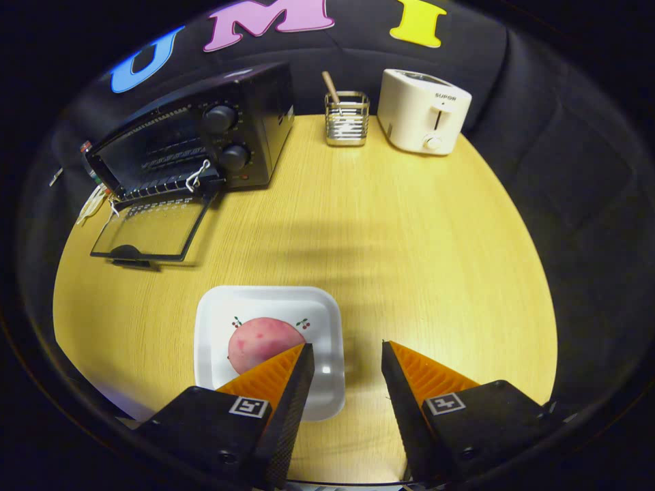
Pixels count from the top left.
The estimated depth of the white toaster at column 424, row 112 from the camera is 25.2 centimeters.
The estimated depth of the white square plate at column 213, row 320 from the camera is 21.3 centimeters.
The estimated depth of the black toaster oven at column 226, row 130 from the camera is 20.1 centimeters.
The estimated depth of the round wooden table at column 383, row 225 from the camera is 26.7 centimeters.
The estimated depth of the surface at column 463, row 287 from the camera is 22.1 centimeters.
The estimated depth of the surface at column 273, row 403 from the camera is 7.3 centimeters.
